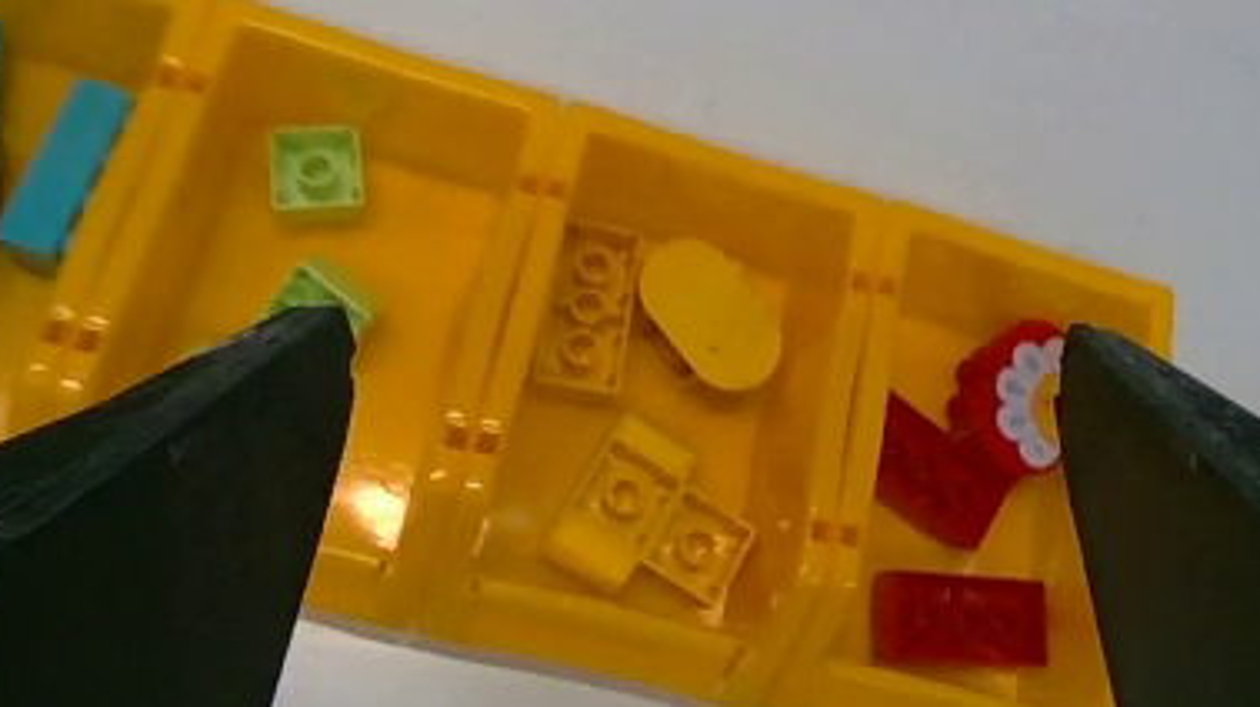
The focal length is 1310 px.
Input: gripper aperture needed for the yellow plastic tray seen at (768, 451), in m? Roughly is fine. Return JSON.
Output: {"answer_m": 0.12}
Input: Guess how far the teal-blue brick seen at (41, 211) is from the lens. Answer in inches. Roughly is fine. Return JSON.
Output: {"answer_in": 17}
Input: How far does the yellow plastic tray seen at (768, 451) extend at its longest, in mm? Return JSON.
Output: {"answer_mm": 178}
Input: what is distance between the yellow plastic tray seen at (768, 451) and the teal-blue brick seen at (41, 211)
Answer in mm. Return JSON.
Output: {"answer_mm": 263}
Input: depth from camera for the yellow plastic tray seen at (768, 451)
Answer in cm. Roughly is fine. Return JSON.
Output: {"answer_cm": 49}
